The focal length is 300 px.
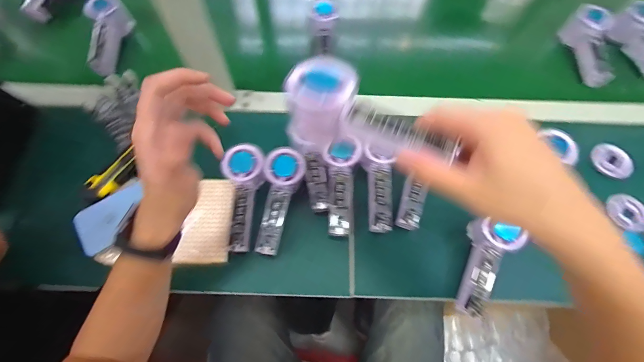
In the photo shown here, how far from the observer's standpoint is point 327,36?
0.542 meters

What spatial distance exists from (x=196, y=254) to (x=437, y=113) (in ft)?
1.219

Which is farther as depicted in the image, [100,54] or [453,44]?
[453,44]

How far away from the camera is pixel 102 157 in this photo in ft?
1.763

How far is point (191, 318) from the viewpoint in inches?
40.62

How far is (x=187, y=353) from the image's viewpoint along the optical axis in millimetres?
1003

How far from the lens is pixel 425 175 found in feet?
0.773

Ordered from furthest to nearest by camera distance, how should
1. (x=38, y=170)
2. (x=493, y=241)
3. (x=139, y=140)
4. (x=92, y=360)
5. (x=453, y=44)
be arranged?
(x=453, y=44), (x=38, y=170), (x=493, y=241), (x=92, y=360), (x=139, y=140)

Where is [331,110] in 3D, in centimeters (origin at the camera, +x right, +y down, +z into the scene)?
(0.8, -5.7, 24.2)

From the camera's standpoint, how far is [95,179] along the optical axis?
1.495 ft

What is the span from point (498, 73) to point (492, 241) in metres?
2.139

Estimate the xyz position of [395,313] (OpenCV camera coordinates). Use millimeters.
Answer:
(140, 255, 575)

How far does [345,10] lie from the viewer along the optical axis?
222.8cm

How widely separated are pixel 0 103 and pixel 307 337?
0.964 metres

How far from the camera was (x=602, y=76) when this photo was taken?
1.795 ft

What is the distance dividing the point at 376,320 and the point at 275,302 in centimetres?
20.5

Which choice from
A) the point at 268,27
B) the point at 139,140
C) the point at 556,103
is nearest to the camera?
the point at 139,140

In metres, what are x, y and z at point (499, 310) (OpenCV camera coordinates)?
(0.549, 0.400, 0.925)

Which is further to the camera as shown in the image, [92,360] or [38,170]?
[38,170]

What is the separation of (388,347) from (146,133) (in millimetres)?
527

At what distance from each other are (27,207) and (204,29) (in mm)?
386

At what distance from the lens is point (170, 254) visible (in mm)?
327

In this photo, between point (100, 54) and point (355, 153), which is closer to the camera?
point (355, 153)
